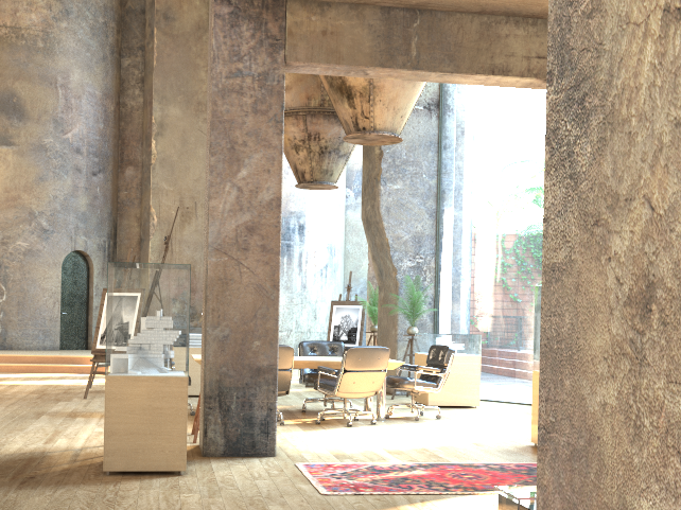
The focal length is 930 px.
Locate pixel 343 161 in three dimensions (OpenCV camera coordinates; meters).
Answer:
(0.04, -1.71, 17.42)

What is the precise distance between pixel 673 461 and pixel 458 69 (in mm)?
7556

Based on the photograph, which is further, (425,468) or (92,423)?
(92,423)

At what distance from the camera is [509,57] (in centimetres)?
833

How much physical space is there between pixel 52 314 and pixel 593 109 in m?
20.7

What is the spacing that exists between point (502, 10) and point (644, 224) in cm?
754

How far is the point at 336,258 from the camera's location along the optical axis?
2284 centimetres

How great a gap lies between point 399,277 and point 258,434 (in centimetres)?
723

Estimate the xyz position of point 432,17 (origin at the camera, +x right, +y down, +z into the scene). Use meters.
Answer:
(0.79, -2.03, 8.22)

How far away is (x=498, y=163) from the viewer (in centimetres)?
4303

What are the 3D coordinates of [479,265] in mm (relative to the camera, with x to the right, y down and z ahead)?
(4705, 377, 31681)

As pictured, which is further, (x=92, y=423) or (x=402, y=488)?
(x=92, y=423)

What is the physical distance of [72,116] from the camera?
69.6 feet

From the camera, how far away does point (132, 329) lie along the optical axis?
178ft

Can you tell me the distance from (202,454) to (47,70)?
15.4 meters

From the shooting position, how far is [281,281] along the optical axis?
2143cm

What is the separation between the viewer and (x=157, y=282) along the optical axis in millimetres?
58841

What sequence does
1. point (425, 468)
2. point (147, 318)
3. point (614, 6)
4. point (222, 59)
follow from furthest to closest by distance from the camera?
point (147, 318) > point (222, 59) > point (425, 468) > point (614, 6)

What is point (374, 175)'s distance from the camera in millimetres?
15101

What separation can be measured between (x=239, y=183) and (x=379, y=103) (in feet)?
16.7

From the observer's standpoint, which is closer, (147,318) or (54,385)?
(54,385)

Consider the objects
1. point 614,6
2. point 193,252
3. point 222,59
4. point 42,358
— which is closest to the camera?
point 614,6

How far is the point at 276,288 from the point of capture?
25.7 ft
